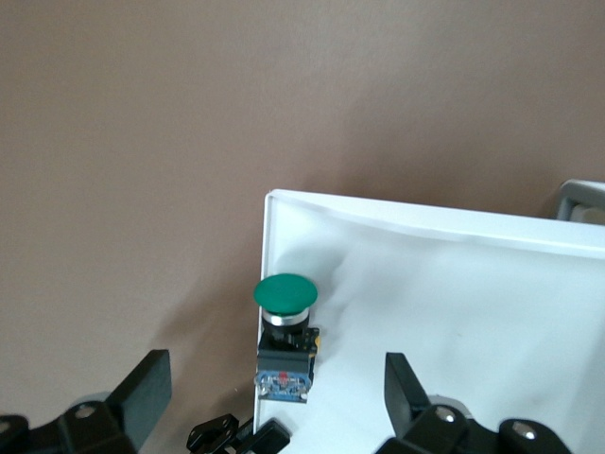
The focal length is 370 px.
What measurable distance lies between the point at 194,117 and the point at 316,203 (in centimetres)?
14.2

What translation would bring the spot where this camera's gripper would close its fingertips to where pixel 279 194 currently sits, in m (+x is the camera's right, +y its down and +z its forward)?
(-0.006, -0.082, 0.073)

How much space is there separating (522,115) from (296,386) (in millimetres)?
259

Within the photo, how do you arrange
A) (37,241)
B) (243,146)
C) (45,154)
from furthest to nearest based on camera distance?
(37,241) → (45,154) → (243,146)

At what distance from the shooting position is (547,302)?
0.239 meters

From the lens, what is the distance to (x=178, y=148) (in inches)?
11.98

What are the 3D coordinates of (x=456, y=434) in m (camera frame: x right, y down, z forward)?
(0.040, 0.055, 0.096)

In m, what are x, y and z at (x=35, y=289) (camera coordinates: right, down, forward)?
(-0.275, 0.063, 0.370)

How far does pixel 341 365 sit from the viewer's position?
29.0cm

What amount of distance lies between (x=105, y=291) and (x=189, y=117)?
0.196m

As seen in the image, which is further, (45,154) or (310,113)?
(45,154)

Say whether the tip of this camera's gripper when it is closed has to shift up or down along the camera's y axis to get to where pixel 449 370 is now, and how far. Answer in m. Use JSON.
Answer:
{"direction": "down", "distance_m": 0.047}

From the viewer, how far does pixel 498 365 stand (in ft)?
0.864

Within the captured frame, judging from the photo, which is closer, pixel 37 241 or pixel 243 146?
pixel 243 146

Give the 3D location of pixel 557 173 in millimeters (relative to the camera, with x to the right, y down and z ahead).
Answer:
(190, -41, 274)

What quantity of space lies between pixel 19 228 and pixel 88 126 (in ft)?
0.434

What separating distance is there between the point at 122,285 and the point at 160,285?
0.130 feet

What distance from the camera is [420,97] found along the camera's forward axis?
26.9 cm

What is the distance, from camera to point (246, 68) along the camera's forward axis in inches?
10.93

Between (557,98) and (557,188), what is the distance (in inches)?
2.60

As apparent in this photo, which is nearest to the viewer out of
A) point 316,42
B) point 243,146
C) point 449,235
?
point 449,235

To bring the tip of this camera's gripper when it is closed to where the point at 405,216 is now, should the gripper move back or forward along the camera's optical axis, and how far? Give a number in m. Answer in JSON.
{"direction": "forward", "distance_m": 0.044}

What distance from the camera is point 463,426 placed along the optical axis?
0.327 ft

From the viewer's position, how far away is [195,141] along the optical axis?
30.1 centimetres

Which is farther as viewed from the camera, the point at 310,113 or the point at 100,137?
the point at 100,137

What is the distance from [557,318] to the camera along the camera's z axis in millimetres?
242

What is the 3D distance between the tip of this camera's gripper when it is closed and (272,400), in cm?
14.0
